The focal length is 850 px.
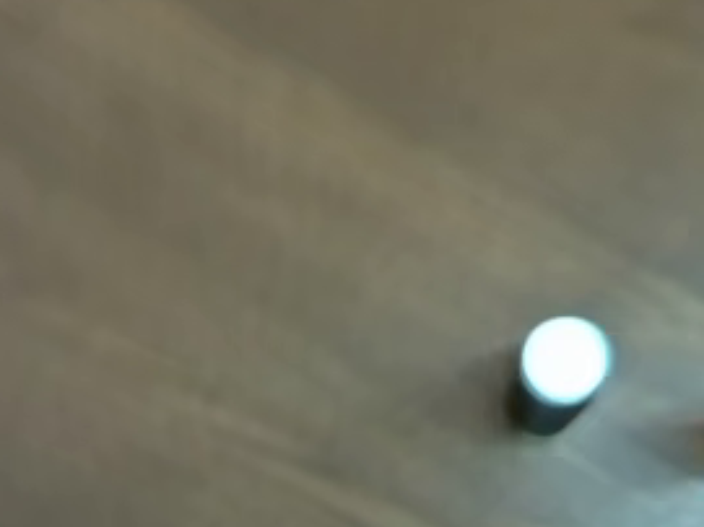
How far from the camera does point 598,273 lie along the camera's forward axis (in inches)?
16.10

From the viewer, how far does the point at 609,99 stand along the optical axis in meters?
0.433

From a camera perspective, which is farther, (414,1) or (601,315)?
(414,1)

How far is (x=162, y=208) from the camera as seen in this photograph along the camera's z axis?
466 millimetres

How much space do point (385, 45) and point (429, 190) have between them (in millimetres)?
88

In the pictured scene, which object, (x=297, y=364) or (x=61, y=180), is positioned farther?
(x=61, y=180)

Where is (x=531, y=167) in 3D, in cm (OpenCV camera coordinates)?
(9.3, -5.0, 43.2)

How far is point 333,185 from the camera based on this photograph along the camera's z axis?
0.451 m

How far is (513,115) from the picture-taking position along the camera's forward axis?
1.449ft

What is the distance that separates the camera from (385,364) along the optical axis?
41.8 cm

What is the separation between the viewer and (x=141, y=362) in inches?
17.49

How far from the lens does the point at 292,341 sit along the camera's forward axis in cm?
43.1

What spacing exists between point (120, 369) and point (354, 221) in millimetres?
136

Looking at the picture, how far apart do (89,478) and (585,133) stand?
29.9cm

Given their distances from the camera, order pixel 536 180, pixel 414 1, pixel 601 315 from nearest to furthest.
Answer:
1. pixel 601 315
2. pixel 536 180
3. pixel 414 1

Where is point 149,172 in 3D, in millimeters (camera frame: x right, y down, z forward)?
(-102, -47, 473)

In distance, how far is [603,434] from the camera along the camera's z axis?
0.387 meters

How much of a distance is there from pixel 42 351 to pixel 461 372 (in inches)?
8.22

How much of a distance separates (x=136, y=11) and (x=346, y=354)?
22.9cm

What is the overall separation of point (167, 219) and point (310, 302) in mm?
89

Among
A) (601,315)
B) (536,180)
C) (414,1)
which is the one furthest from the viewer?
(414,1)

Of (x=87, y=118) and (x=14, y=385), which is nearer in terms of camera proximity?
(x=14, y=385)

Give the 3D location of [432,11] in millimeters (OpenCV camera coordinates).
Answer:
(46, -137, 468)
